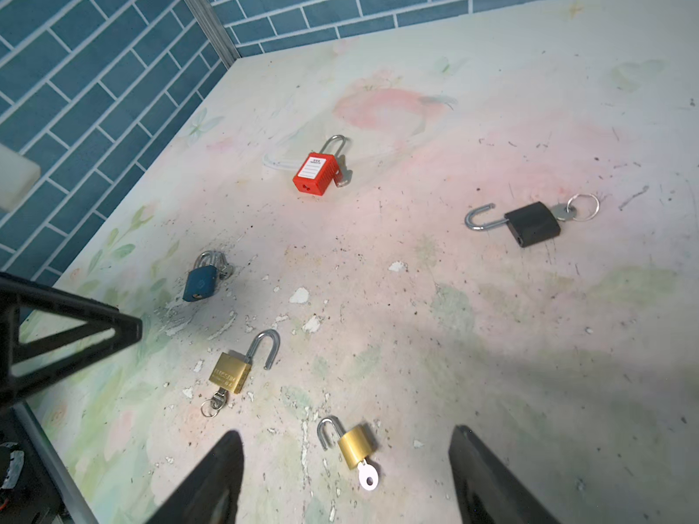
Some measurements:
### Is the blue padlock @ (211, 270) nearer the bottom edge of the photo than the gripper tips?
No

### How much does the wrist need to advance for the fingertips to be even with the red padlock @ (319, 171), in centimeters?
30.5

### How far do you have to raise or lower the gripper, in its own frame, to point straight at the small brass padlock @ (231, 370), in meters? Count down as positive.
0.113

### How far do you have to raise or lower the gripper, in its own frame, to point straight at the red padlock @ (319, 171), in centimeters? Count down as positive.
-3.1

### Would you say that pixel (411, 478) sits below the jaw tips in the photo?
Yes

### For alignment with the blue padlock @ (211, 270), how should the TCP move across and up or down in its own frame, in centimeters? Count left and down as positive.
(15.3, 6.7)

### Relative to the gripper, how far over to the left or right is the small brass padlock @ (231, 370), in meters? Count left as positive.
0.102

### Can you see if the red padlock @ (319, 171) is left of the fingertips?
Yes

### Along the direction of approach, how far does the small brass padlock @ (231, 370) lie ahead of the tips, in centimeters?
15.0

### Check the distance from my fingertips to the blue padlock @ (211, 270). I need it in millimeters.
307

